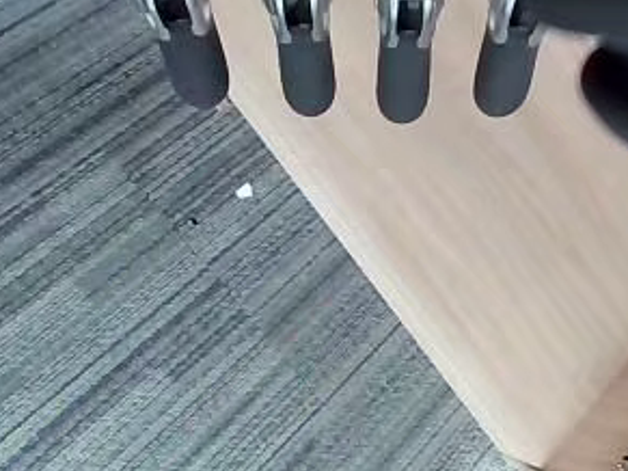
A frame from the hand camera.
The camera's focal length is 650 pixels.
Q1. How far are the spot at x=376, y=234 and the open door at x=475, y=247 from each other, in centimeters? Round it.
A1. 11 cm or so.

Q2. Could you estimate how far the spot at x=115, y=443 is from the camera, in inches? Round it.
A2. Approximately 23 in.

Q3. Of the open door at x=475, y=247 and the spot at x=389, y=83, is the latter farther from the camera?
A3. No

